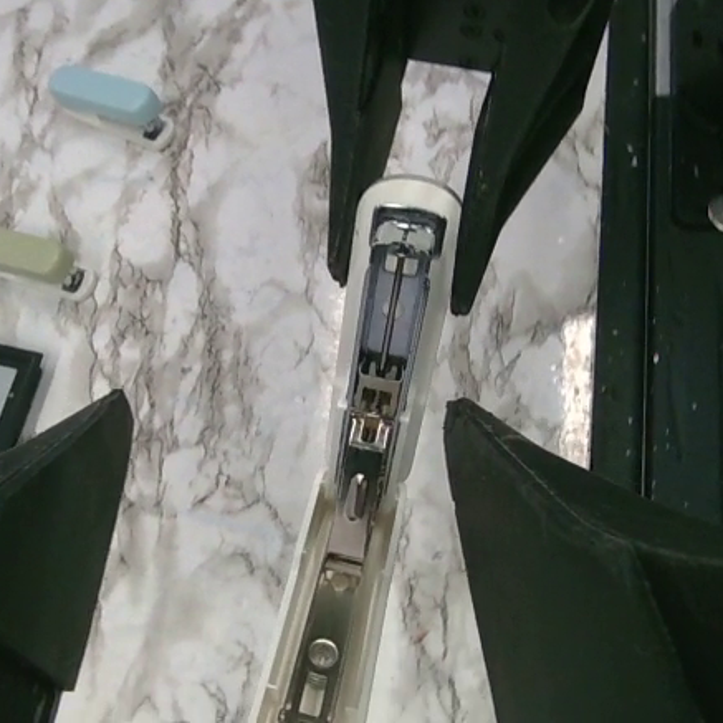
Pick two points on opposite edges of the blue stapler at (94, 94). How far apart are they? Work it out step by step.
Physical size: about 10.3 cm
Endpoints: (51, 76), (171, 126)
Size in pixels = sqrt((171 - 51)^2 + (126 - 76)^2) = 130 px
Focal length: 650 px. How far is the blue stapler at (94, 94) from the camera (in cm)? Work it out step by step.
Depth = focal length * physical size / size in pixels = 650 * 10.3 / 130 = 51.5 cm
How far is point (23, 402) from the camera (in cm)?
45.1
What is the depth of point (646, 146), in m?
0.471
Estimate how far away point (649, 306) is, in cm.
43.2
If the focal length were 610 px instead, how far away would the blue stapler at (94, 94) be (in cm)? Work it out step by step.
Depth = focal length * physical size / size in pixels = 610 * 10.3 / 130 = 48.3 cm
